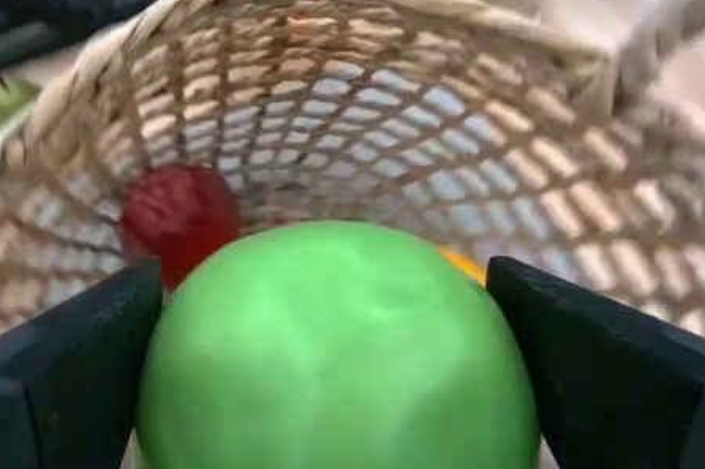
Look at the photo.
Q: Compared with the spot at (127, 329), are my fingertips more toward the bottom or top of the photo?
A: top
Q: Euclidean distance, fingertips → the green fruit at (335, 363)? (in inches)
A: approx. 1.4 in
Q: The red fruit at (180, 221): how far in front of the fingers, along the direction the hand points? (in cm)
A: approx. 16.7 cm
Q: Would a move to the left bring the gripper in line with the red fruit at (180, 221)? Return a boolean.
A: true
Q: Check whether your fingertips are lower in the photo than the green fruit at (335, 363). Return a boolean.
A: false
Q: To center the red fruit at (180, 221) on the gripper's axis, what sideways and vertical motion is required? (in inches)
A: 2.7 in left; 2.5 in down
